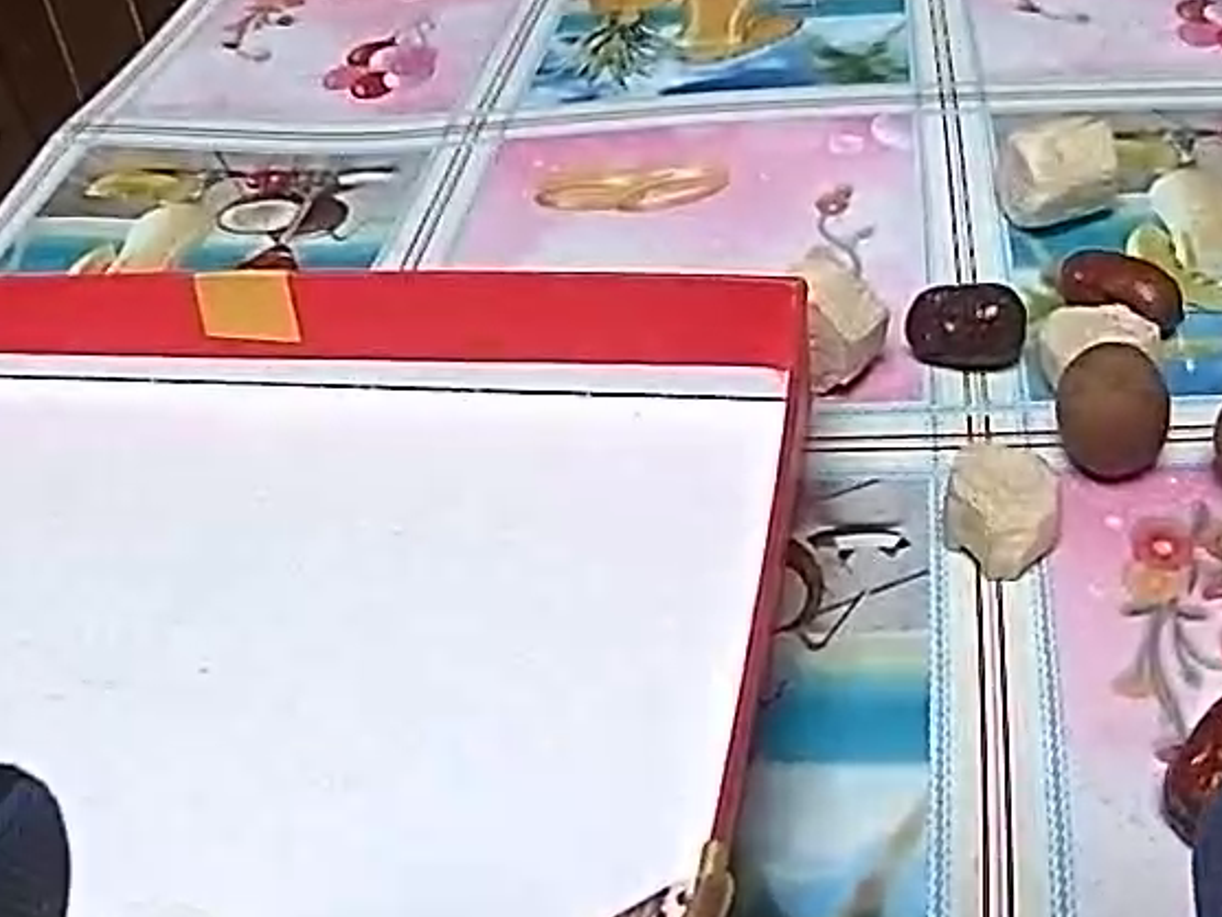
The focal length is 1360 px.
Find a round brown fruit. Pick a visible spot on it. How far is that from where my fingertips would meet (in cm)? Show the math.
Where the fingertips would meet: at (630, 734), depth ≈ 13.1 cm
Round brown fruit: at (1113, 395), depth ≈ 25.1 cm
Ahead = object depth − fingertip depth = 25.1 − 13.1 = 12.0 cm
Right of the fingertips ≈ 9.3 cm
Down from the fingertips ≈ -3.2 cm
Distance = √(ahead² + right² + down²) = √(12.0² + 9.3² + (-3.2)²) = 15.5 cm
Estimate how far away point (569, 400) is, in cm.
28.5
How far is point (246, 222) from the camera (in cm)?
39.1
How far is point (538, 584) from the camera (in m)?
0.24
